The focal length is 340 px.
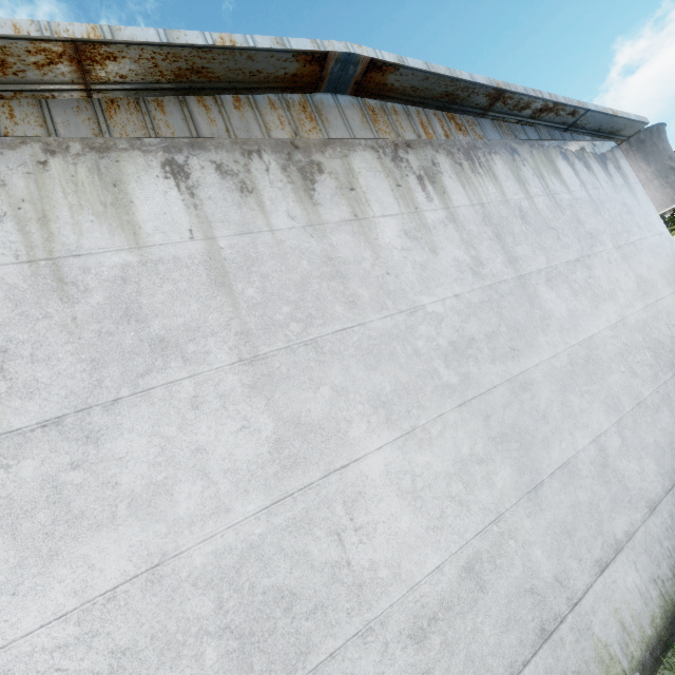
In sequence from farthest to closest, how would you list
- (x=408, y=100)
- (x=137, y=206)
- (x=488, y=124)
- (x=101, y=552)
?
(x=488, y=124) → (x=408, y=100) → (x=137, y=206) → (x=101, y=552)

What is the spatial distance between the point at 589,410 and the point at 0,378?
23.0 ft

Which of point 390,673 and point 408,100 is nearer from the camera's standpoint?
point 390,673

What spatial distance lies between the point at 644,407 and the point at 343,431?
5.65m

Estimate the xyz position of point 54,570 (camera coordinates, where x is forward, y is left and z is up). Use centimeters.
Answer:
(242, 203, -167)

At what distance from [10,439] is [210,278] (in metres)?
2.03

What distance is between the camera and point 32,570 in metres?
2.38

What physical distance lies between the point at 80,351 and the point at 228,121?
320 cm

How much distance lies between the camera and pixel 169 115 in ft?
12.8

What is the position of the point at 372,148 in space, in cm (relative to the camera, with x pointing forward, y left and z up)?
(507, -53, 285)

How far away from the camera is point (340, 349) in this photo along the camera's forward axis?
384 centimetres

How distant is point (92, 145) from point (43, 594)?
12.9 ft

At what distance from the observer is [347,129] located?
4984 mm

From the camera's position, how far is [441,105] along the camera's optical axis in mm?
5957

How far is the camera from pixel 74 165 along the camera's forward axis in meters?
3.32

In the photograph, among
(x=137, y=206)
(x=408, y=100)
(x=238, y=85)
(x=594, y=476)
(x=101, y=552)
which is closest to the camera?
(x=101, y=552)

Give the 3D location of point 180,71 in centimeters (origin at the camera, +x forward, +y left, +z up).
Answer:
(378, 175, 298)

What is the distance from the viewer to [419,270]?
4688 mm

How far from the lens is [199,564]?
108 inches

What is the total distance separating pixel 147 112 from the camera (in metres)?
3.80

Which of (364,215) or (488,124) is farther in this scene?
(488,124)

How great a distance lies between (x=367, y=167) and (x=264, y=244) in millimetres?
2162

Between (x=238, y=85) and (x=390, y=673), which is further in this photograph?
(x=238, y=85)
